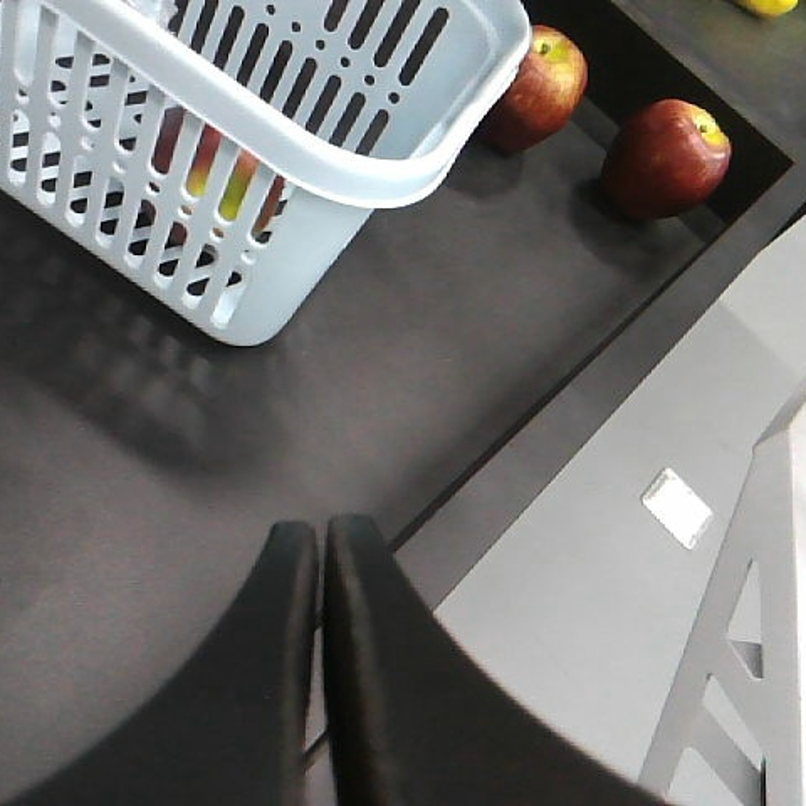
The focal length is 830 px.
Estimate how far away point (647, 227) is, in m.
0.617
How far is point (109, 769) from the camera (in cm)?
6.1
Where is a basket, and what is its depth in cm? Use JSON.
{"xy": [187, 193], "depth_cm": 33.9}
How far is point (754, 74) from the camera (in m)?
0.849
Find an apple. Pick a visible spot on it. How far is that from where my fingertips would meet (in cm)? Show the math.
Where the fingertips would meet: pixel (330, 574), depth ≈ 12.0 cm
Apple: pixel (669, 158), depth ≈ 56.3 cm
Ahead = object depth - fingertip depth = 56.3 - 12.0 = 44.3 cm
Right of the fingertips ≈ 22.9 cm
Down from the fingertips ≈ -17.1 cm
Straight-line distance = sqrt(ahead^2 + right^2 + down^2) = sqrt(44.3^2 + 22.9^2 + (-17.1)^2) = 52.7 cm
